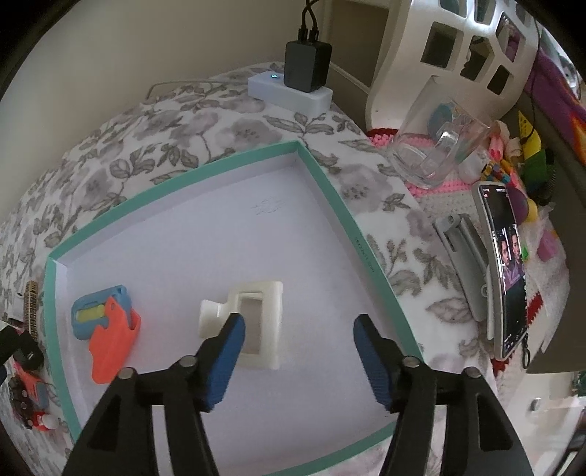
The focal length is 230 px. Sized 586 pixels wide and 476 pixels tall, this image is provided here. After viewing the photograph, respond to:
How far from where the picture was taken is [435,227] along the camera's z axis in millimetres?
200

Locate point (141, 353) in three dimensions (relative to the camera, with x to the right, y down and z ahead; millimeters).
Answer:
(-123, 76, 135)

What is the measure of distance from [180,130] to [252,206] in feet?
0.574

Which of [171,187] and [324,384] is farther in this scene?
[171,187]

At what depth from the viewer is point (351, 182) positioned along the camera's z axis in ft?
0.677

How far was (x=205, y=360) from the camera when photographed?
7.3cm

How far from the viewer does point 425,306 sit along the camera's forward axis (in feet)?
0.535

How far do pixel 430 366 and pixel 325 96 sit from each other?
0.316 m

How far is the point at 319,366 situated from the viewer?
143mm

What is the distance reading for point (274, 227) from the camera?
0.596 feet

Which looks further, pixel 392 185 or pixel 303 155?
pixel 392 185

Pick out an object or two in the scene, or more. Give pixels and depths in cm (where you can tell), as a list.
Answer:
- power strip (289, 92): 23.0 cm
- glass mug (436, 150)
- grey clip (465, 264): 18.0 cm
- phone (507, 267)

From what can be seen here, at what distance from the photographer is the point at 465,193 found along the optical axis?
23.9 cm

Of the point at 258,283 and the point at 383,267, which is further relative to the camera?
the point at 383,267

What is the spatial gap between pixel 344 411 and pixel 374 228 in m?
0.149

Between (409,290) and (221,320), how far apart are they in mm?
144

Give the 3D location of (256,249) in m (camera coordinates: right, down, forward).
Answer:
(-0.031, -0.007, 0.174)

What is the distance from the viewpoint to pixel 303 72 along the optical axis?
0.200m
